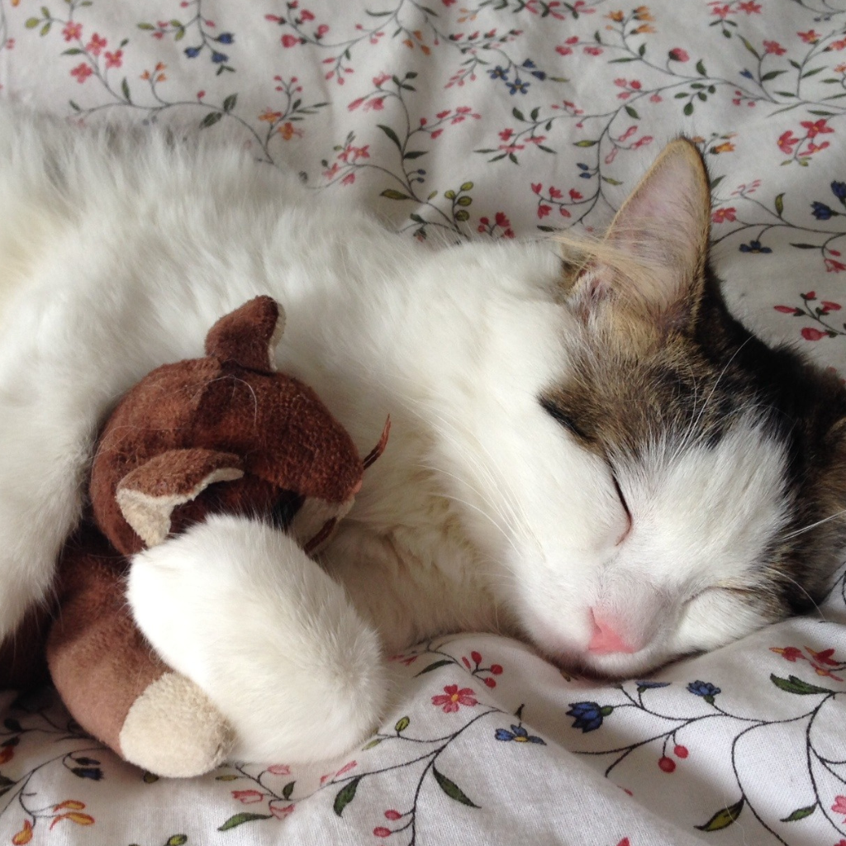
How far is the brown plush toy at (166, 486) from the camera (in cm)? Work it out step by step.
Edge pixels: (283, 317), (78, 724)
Physical size ~ 12.0 cm
Size in the image = sqrt((283 - 78)**2 + (724 - 317)**2) = 456 px
Focal length ~ 1000 px
Distance from the camera = focal length * physical size / size in the image = 1000 * 12.0 / 456 = 26.3 cm
